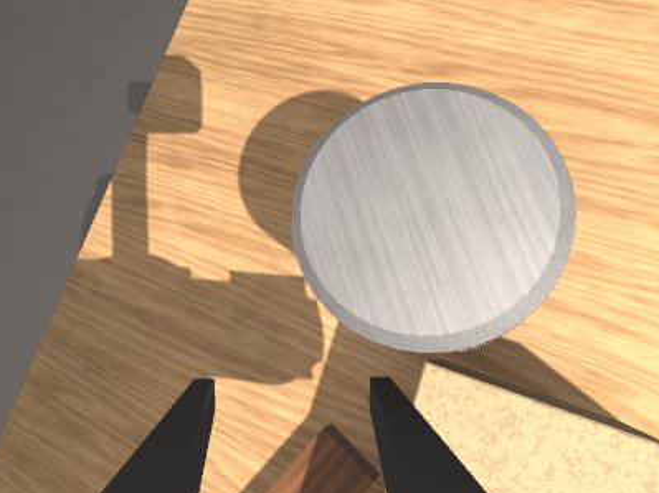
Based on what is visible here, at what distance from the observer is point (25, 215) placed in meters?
1.41

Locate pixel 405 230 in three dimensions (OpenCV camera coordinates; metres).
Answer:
(0.020, -0.005, 0.140)

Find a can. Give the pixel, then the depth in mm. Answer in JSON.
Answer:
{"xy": [433, 218], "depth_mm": 139}

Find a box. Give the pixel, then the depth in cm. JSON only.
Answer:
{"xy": [549, 492], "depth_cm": 15.6}

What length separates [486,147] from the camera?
13.9cm

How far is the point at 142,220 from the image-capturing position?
291 millimetres

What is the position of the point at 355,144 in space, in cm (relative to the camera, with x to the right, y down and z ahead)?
(0.7, -2.9, 14.8)

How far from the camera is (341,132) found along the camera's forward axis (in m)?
0.15

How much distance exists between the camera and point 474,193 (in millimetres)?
137

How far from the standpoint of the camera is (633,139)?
23.5 centimetres

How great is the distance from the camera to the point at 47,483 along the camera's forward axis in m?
0.28

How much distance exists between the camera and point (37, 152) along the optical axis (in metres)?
1.44
